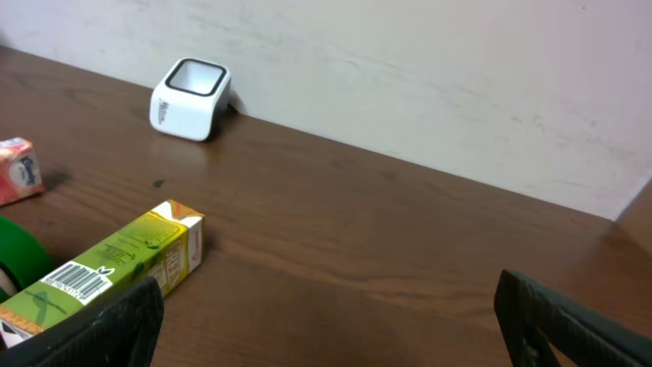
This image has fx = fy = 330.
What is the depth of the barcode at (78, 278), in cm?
18.6
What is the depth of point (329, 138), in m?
0.625
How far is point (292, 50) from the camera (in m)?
0.558
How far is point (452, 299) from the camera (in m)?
0.346
